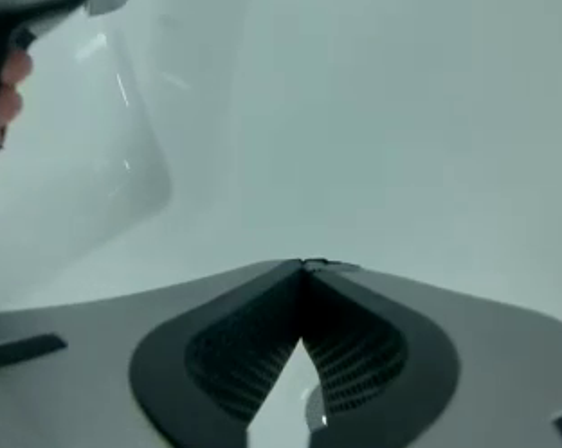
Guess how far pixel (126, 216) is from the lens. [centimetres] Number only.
54.1
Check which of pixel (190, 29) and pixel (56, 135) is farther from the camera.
pixel (56, 135)
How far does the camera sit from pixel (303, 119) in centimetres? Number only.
31.1
